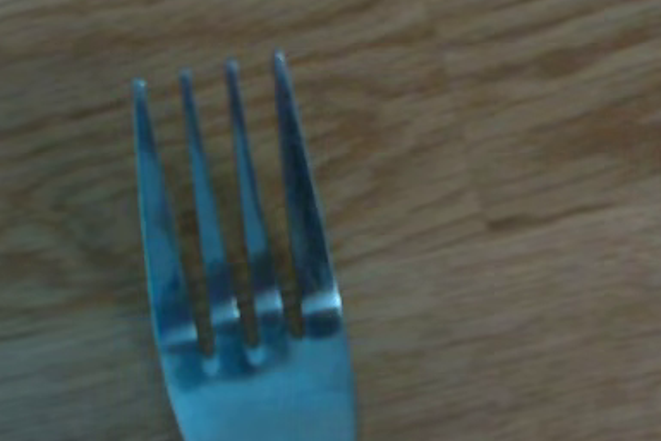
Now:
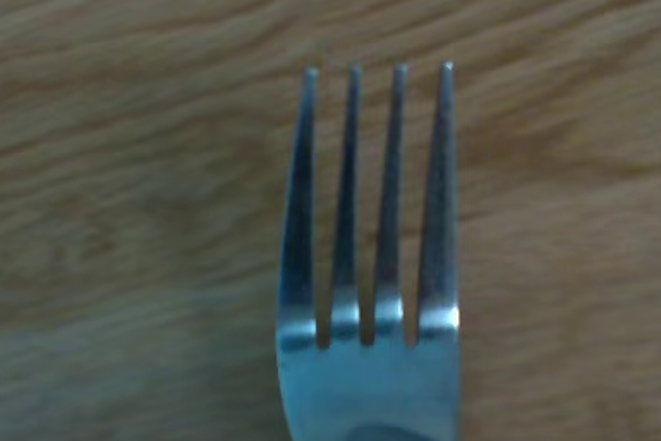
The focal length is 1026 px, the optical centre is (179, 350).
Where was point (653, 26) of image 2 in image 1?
out of view
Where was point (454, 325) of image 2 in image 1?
moved
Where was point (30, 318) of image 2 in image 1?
[126, 297]
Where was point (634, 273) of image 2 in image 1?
out of view
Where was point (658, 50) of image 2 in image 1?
out of view
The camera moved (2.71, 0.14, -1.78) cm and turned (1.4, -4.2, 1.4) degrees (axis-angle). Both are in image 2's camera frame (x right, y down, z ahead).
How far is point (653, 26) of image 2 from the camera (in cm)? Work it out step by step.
Match in image 1: out of view, so can't triangulate
Estimated depth ≈ 16.7 cm
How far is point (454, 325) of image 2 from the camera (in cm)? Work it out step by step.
Match in image 1: it moved, so can't triangulate
Estimated depth ≈ 15.5 cm
